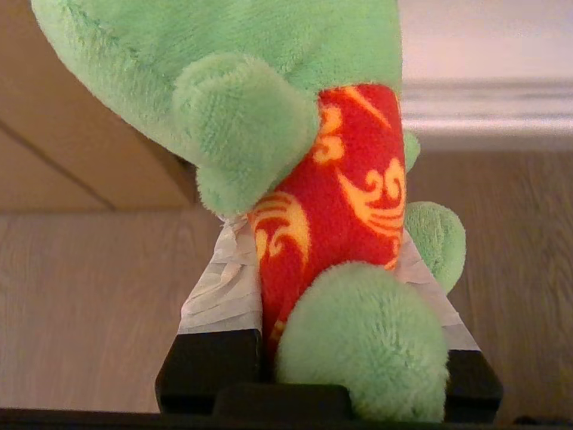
> Less than 22 centimetres from the camera: is that where the spot at pixel (91, 104) is?
No.
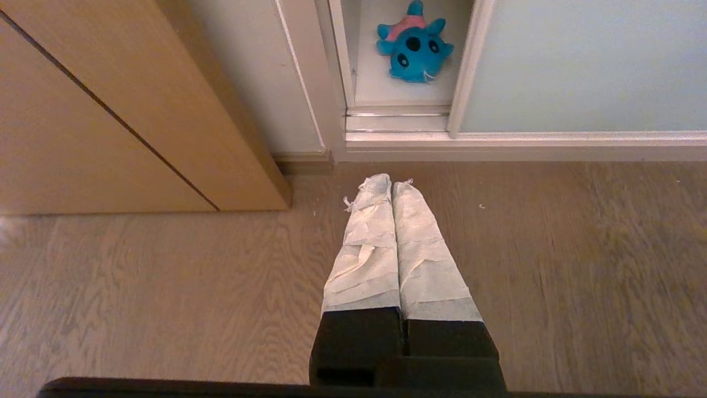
> Less than 100 centimetres from the camera: is that where the spot at pixel (89, 143) is?
Yes.
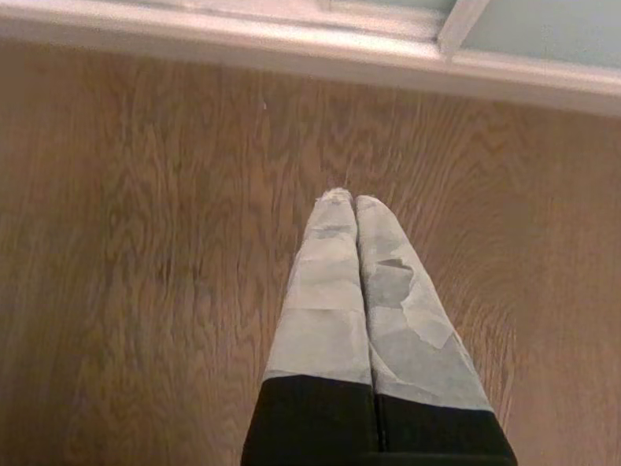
> Less than 100 centimetres from the camera: is that where the spot at pixel (49, 27) is?
Yes.
